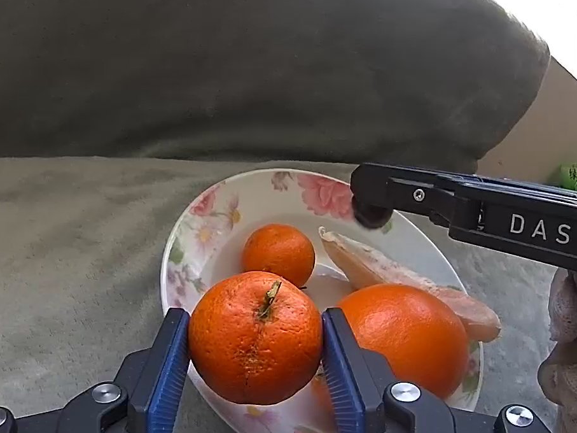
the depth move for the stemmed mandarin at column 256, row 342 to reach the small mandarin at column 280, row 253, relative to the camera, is farther
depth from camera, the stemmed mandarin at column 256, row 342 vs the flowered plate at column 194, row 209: closer
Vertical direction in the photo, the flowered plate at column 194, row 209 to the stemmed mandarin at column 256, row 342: down.
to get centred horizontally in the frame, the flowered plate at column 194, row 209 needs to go right.
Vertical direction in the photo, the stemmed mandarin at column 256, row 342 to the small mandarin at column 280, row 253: up.
